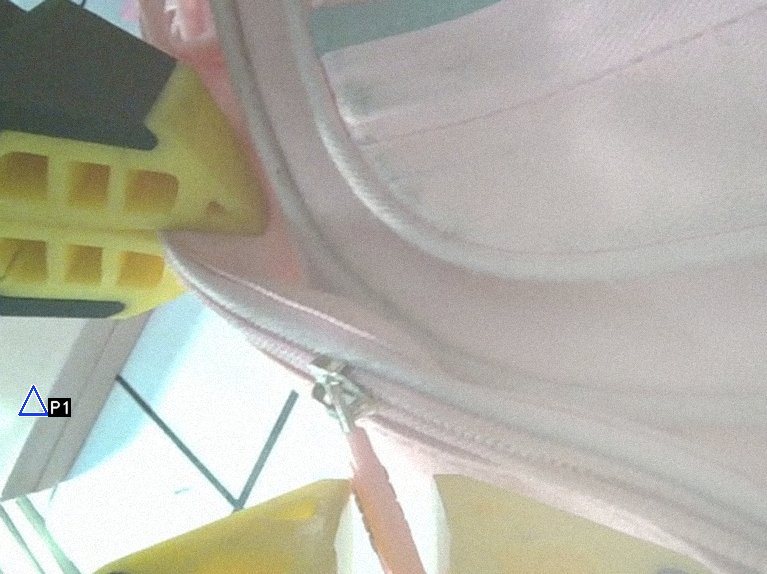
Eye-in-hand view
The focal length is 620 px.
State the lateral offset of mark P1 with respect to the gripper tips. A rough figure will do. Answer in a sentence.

My estimate is 15 centimetres to the left.

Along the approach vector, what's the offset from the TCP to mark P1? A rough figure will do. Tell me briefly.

15 centimetres along the approach axis.

